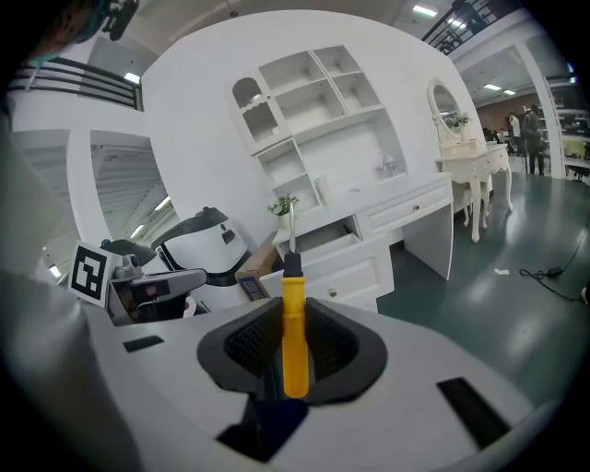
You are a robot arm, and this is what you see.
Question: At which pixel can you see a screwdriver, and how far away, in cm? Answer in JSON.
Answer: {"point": [293, 351], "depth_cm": 9.5}

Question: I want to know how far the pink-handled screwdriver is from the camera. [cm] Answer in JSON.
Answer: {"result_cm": null}

